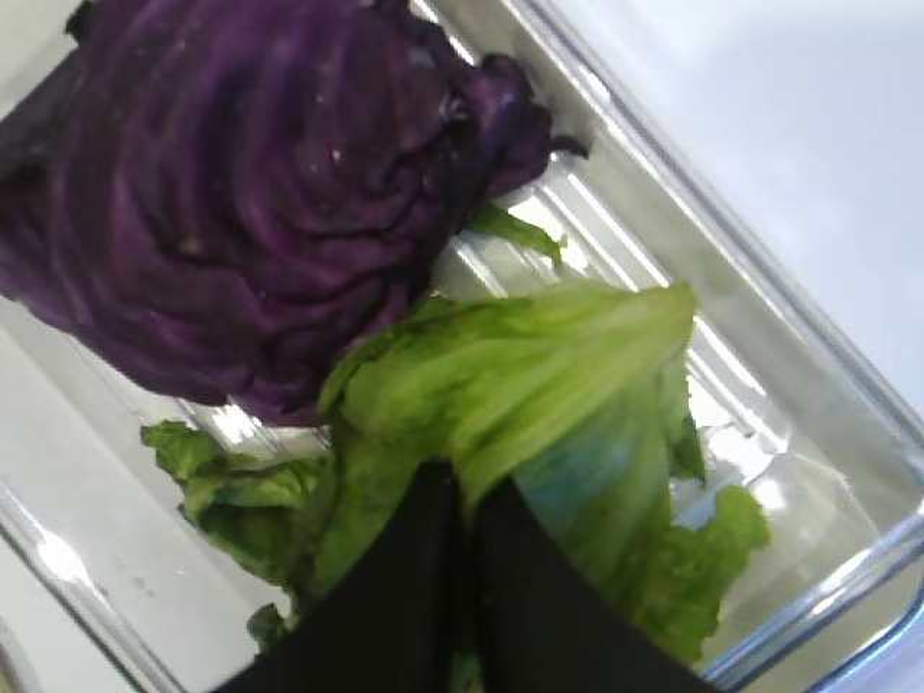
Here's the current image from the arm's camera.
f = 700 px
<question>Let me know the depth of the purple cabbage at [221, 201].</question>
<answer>roughly 13.1 centimeters</answer>
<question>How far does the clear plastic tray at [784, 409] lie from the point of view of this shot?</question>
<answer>roughly 16.6 centimeters</answer>
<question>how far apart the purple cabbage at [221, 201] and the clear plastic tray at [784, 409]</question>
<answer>roughly 13.2 centimeters</answer>
